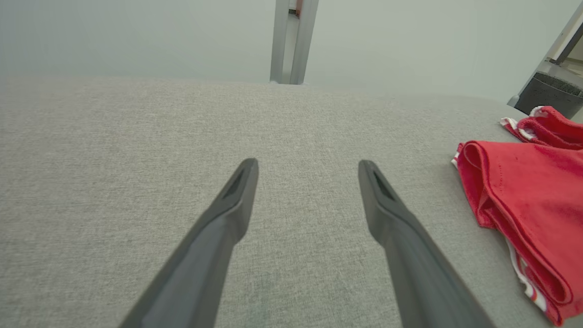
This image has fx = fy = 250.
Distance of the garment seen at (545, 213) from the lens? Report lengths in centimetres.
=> Approximately 19.9 cm.
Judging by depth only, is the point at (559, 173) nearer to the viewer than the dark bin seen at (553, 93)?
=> Yes.
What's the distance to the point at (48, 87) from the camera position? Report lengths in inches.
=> Approximately 11.6 in.
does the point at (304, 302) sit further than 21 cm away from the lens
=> No.
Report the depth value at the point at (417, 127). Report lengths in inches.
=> Approximately 12.9 in.
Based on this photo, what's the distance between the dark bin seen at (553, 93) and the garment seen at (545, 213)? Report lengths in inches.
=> Approximately 46.9 in.
